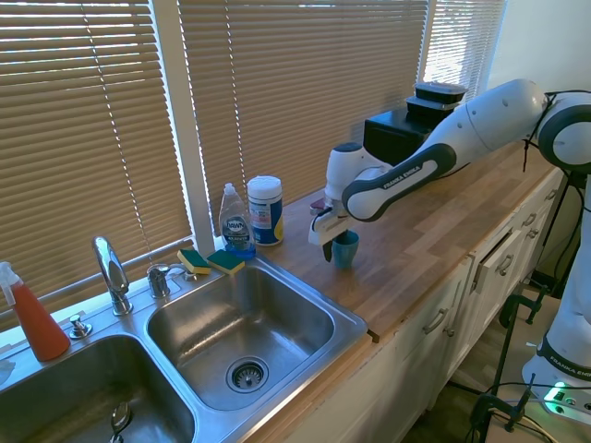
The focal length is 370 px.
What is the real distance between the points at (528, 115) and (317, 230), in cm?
50.2
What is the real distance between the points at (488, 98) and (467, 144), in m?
0.087
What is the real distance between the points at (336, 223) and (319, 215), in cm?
7.7
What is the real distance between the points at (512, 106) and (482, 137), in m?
0.067
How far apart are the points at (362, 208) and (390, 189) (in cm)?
7.1
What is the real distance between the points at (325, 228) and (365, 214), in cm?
16.1
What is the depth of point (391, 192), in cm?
76.9
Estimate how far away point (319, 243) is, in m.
0.956
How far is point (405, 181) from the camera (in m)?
0.748
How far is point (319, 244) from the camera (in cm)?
95.9
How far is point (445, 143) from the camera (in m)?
0.706
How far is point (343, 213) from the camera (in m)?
0.945
